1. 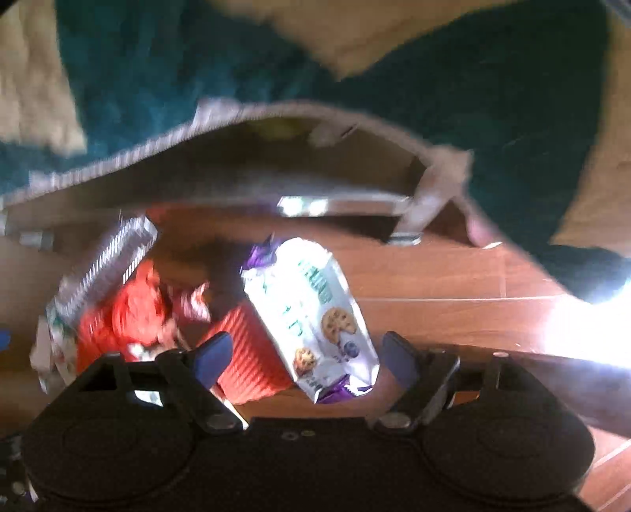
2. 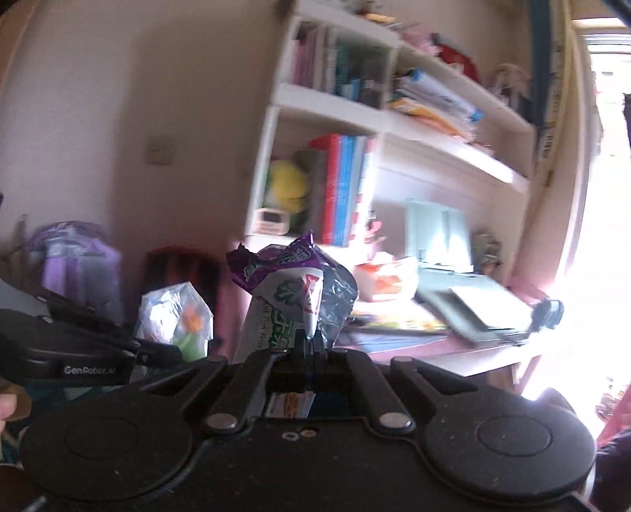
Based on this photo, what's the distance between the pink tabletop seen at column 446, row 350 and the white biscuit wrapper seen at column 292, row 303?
50.3 cm

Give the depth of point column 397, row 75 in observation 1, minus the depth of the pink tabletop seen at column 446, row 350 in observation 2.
-41.0 cm

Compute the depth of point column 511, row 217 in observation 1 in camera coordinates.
14.8 cm

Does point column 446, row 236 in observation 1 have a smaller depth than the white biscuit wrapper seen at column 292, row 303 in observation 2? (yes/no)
no

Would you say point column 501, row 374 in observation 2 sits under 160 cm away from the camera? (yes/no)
yes

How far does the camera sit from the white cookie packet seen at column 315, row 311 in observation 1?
28.5 cm

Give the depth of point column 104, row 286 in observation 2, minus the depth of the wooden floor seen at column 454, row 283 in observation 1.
35.7 cm

